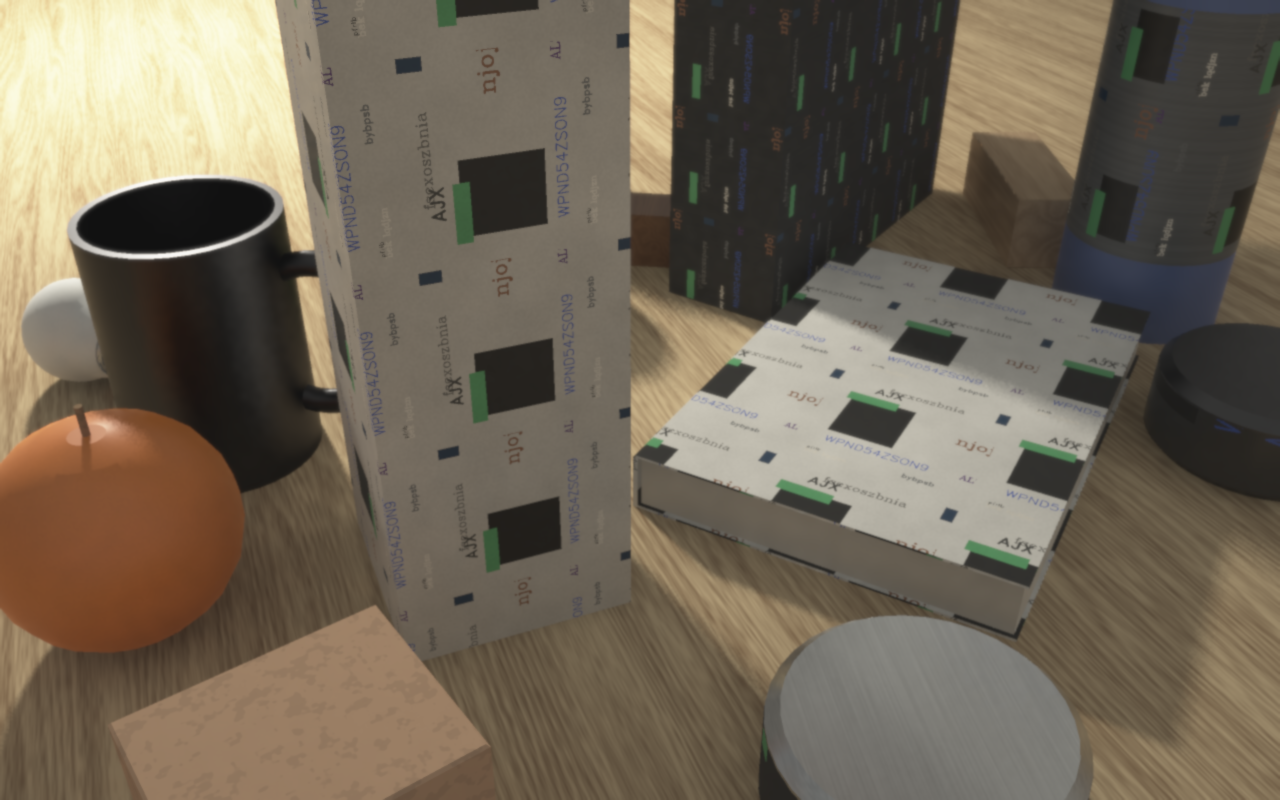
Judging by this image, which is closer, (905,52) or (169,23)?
(905,52)

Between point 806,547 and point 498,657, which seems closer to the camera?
point 498,657

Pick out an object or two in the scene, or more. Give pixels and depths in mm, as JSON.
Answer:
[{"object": "mug", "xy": [206, 316], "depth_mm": 408}]

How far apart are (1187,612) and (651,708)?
0.606 feet

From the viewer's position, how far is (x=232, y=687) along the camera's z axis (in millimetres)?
280

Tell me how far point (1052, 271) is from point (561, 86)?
1.284 ft

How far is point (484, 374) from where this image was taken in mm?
329

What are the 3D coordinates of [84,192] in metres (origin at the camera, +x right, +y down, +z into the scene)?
(-0.326, -0.122, 0.693)

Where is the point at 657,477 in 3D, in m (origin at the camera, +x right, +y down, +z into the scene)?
(0.006, 0.028, 0.432)

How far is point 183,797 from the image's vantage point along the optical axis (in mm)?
254

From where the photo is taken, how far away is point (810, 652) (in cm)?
32.9

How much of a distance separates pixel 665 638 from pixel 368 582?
0.105 metres

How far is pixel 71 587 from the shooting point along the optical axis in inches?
13.26

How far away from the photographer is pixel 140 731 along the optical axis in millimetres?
269

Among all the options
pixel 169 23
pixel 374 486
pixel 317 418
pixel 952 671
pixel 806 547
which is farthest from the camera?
pixel 169 23

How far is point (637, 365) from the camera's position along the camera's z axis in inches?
20.81

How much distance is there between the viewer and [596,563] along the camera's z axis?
382 millimetres

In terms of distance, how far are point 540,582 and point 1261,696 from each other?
22.6cm
